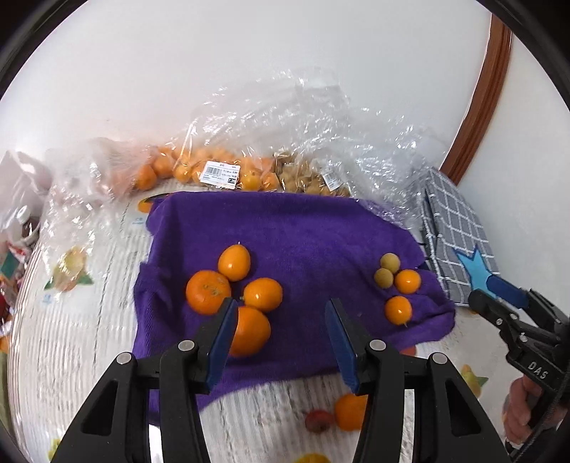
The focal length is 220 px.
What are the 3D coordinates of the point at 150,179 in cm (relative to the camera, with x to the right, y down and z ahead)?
(-20.7, -8.5, 28.9)

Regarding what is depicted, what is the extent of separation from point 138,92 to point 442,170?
0.816 metres

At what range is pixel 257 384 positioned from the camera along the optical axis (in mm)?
149

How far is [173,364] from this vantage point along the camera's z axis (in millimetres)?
59

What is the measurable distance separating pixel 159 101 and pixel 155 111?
2.0 centimetres

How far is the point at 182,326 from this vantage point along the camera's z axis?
170 mm

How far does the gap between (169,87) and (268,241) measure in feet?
1.067

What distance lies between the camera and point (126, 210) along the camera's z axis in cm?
25.2

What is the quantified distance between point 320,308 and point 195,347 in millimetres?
168

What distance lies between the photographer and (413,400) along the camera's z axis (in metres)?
0.154

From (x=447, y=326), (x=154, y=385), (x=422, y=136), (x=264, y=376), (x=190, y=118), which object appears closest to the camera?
(x=154, y=385)

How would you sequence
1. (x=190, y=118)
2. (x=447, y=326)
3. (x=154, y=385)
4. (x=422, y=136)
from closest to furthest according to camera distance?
(x=154, y=385)
(x=447, y=326)
(x=422, y=136)
(x=190, y=118)

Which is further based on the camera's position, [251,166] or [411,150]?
[251,166]

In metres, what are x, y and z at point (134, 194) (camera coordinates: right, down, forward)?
(-0.232, -0.061, 0.278)

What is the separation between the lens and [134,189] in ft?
0.908

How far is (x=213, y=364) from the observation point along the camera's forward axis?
0.067 metres

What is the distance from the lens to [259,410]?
0.452ft

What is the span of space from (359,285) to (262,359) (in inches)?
5.63

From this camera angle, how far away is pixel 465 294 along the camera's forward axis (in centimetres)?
25.2

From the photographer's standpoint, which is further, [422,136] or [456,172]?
[456,172]

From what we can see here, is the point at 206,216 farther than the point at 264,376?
Yes

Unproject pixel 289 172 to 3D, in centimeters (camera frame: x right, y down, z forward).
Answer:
(0.8, -9.5, 34.5)

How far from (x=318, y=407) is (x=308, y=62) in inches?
19.49
